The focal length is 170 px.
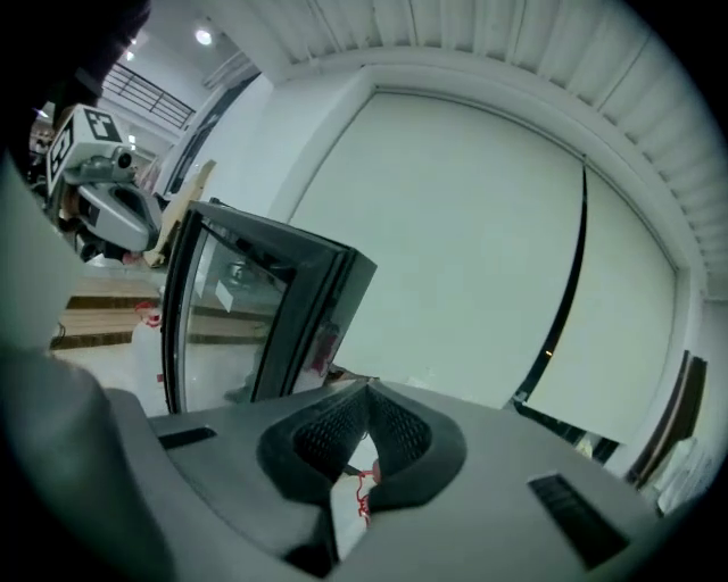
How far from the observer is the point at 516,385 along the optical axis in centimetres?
70.5

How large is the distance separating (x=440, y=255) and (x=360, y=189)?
60.2cm

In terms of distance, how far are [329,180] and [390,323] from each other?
3.162 feet

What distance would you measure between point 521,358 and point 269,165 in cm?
195.7

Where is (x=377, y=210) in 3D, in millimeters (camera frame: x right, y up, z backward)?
(54, 461, -901)

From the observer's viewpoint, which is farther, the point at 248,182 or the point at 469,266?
the point at 248,182

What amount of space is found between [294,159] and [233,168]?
2.555 feet

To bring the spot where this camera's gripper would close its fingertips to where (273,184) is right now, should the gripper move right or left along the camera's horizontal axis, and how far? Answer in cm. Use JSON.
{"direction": "left", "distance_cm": 57.4}

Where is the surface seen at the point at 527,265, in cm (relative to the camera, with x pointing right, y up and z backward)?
(83.6, 14.8, -70.3)

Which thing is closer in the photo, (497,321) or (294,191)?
(497,321)

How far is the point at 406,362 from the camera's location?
86.5cm

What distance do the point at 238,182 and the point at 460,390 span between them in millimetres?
2069

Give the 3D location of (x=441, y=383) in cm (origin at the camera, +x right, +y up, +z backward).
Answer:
(39.8, -48.1, -81.7)

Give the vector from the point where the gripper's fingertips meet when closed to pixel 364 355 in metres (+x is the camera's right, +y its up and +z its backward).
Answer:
(-0.008, -0.286, -0.808)

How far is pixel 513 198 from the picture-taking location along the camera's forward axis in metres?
0.714

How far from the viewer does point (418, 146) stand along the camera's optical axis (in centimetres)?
84.5

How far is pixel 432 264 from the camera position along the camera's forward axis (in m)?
0.833

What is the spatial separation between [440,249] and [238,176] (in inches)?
62.54

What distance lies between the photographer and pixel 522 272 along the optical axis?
711 mm

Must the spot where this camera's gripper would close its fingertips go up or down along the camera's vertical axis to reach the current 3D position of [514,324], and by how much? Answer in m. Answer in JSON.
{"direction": "down", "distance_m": 0.106}

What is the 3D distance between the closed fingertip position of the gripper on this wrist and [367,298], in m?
0.809

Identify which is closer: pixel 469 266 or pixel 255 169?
pixel 469 266

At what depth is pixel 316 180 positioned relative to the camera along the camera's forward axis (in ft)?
3.273

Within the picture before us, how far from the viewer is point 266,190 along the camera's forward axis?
2.995 feet

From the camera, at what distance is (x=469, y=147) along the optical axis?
0.767m
